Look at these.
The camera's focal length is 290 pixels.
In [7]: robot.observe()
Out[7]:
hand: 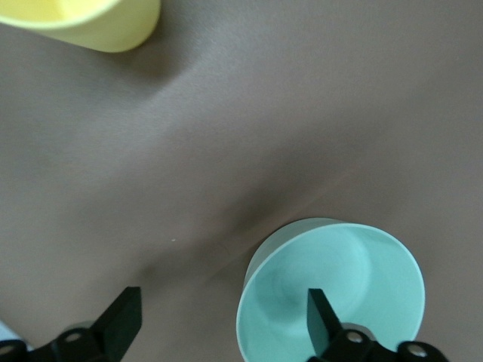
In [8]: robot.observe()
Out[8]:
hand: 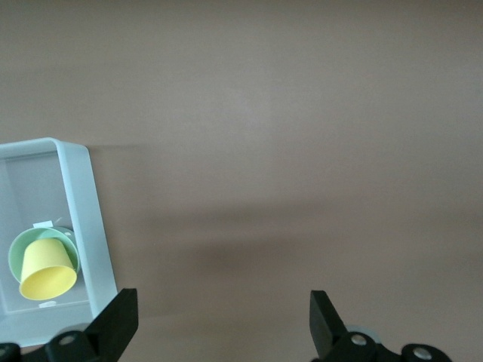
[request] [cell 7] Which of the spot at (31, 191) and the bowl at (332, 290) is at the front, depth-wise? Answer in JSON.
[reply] {"value": "spot at (31, 191)"}
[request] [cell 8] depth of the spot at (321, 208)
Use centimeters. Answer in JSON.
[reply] {"value_cm": 52.5}
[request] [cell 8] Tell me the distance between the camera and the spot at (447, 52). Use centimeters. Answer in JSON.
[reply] {"value_cm": 48.6}
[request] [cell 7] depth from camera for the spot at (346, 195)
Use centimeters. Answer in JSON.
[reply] {"value_cm": 20.1}
